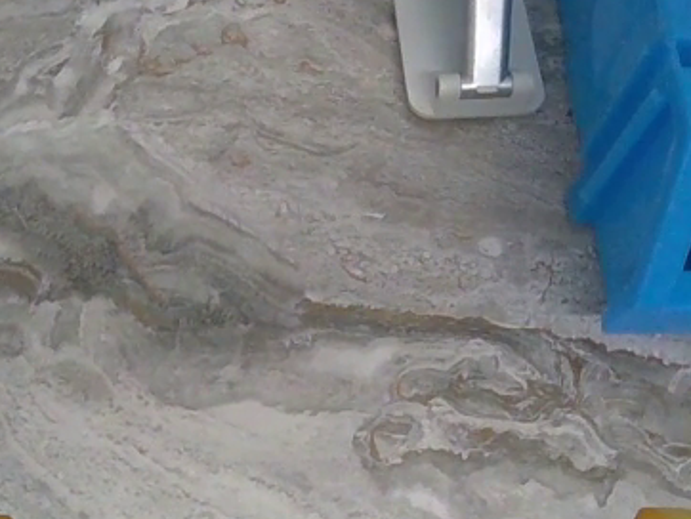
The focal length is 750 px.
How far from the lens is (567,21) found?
0.378 metres

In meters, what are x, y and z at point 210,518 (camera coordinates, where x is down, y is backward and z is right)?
(0.100, -0.286, -0.052)

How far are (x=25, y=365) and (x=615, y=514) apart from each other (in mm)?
246

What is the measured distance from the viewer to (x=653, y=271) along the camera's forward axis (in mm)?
264

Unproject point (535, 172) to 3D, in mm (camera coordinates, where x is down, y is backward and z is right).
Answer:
(-41, -356, 89)

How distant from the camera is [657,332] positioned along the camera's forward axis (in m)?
0.312

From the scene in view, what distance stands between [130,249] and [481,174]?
16.5cm

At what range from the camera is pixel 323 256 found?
0.333 meters

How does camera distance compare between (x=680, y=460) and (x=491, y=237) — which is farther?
(x=491, y=237)

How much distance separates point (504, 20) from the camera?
1.105 feet

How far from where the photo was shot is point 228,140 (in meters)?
0.355

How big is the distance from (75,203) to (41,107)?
2.26 inches

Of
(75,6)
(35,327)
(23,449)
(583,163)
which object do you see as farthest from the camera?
(75,6)

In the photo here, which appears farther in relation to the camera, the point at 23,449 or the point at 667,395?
the point at 667,395

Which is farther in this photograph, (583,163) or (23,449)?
(583,163)

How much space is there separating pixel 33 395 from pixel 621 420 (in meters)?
0.242

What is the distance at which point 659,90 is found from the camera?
0.839ft

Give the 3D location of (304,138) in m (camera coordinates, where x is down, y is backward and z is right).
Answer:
(-0.058, -0.358, -0.020)

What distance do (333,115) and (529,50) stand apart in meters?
0.102

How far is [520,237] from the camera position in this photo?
0.342 m

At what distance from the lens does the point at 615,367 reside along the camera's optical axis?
319 mm

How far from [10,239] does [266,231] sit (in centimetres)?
11.5

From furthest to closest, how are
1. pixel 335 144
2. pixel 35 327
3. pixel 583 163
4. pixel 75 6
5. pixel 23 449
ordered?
pixel 75 6, pixel 335 144, pixel 583 163, pixel 35 327, pixel 23 449
